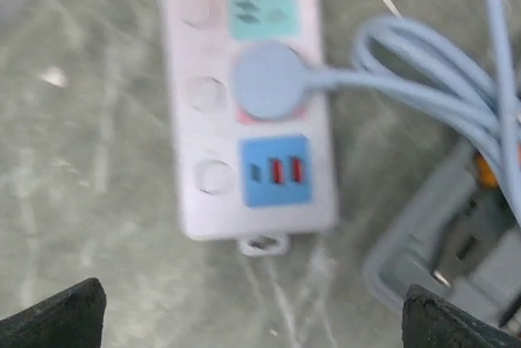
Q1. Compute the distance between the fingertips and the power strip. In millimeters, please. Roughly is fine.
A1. 113 millimetres.

